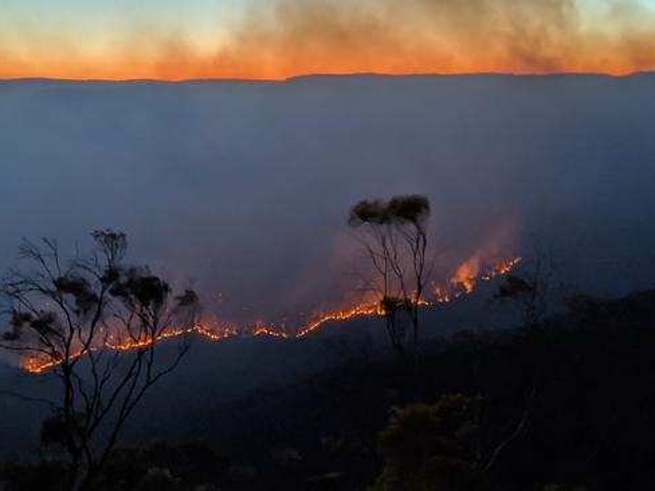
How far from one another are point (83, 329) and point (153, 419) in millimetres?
51611

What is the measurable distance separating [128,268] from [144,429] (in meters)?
49.7

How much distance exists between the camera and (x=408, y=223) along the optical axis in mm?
22106

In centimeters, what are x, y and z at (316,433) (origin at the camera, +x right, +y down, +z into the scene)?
(-73, 1202, 4722)

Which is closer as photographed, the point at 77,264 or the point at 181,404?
the point at 77,264

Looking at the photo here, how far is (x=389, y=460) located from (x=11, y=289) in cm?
1047

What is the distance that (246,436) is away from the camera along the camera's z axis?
2008 inches

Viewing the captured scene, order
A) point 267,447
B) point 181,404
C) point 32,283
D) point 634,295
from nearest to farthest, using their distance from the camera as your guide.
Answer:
1. point 32,283
2. point 267,447
3. point 634,295
4. point 181,404

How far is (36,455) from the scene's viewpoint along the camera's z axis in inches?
2196

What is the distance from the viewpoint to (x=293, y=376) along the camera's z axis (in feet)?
260

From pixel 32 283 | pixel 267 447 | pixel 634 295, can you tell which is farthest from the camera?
pixel 634 295

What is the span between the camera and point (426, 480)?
16895 mm

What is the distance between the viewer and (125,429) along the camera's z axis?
66.4 metres

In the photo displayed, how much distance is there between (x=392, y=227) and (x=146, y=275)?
24.7ft

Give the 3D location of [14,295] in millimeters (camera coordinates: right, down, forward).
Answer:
(-7310, 1174, 17051)

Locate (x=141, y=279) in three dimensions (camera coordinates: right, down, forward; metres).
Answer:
(-4.71, 0.87, 18.62)

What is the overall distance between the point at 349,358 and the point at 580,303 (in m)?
26.8

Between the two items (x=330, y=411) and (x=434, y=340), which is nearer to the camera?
(x=330, y=411)

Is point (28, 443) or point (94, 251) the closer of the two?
point (94, 251)

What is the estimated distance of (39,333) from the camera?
18.6m

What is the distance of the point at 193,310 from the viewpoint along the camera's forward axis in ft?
68.8

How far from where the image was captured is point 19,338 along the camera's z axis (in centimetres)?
1866

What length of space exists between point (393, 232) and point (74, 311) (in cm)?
964
